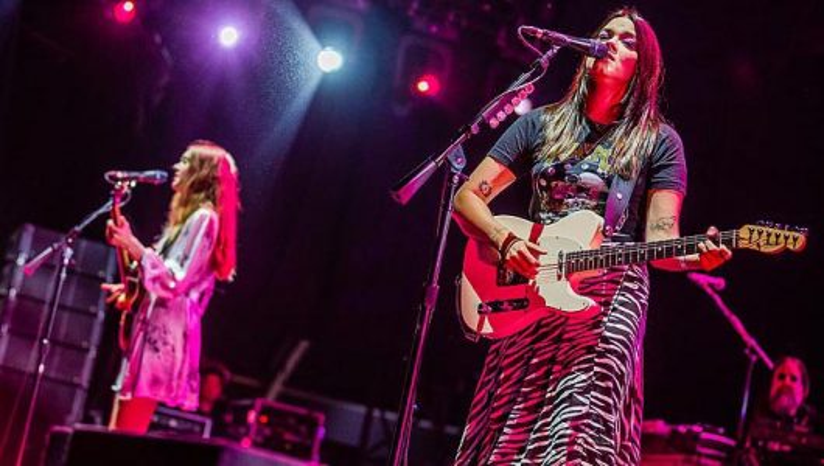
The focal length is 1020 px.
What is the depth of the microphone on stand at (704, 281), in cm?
719.1
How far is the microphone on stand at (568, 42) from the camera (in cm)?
388.9
